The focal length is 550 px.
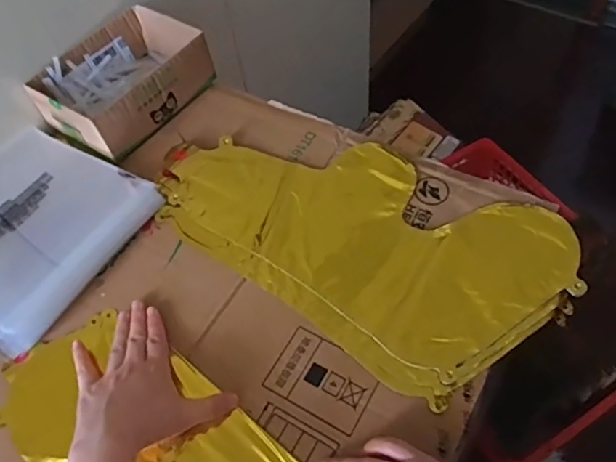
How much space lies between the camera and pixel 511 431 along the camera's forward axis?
707 millimetres

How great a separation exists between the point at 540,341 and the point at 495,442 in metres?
0.153

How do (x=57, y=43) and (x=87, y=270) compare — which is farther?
(x=57, y=43)

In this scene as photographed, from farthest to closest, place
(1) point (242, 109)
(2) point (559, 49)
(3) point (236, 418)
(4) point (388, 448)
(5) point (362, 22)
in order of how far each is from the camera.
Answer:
1. (2) point (559, 49)
2. (5) point (362, 22)
3. (1) point (242, 109)
4. (3) point (236, 418)
5. (4) point (388, 448)

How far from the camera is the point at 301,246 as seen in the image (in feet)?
1.846

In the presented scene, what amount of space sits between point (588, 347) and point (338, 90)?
3.362ft

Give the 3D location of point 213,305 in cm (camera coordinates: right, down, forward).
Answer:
(-9.4, 7.4, 54.4)

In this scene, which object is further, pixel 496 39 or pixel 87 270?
pixel 496 39

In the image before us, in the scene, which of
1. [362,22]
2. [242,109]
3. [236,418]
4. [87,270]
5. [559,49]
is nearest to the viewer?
[236,418]

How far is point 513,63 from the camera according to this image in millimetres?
1862

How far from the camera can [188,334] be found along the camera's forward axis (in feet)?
1.731

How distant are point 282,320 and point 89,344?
184 millimetres

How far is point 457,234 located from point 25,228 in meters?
0.459

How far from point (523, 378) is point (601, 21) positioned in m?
1.793

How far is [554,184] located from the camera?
6.538 ft

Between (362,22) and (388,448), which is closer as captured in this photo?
(388,448)

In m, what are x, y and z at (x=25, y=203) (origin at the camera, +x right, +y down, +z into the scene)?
(-0.315, -0.030, 0.618)

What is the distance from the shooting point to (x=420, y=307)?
0.521m

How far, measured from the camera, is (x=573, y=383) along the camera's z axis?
0.731m

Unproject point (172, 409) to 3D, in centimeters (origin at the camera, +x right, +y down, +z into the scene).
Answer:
(-11.1, 14.7, 45.4)

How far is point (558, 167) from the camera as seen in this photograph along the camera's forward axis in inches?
77.11

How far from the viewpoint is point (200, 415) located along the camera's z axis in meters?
0.461

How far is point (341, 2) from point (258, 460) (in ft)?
3.985
